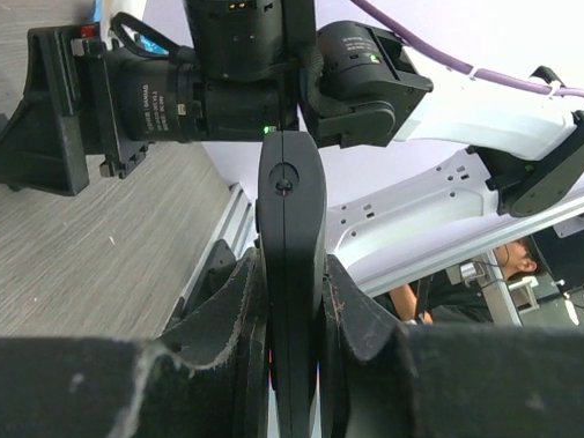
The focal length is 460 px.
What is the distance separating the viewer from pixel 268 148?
95 mm

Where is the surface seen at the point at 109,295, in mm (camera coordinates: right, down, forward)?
(-152, 63, 383)

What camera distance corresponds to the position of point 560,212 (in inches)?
31.01

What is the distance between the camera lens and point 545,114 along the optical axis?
0.37m

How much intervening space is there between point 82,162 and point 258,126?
11.5 cm

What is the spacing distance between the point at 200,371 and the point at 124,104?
0.28m

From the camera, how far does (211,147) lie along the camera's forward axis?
2.543ft

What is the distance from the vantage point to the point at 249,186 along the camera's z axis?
2.745 ft

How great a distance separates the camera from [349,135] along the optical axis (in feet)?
0.97

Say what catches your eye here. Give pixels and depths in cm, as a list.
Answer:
- remote (292, 225): 9.1 cm

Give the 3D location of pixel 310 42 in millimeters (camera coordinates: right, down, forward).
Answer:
(11, -104, 262)

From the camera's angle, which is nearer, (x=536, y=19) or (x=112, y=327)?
(x=112, y=327)

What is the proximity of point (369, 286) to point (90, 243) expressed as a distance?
57.6 cm

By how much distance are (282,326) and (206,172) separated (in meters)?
0.63

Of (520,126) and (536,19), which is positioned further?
(536,19)

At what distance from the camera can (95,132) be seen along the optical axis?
298 millimetres

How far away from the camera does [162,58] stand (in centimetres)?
29.7

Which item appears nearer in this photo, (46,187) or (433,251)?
(46,187)
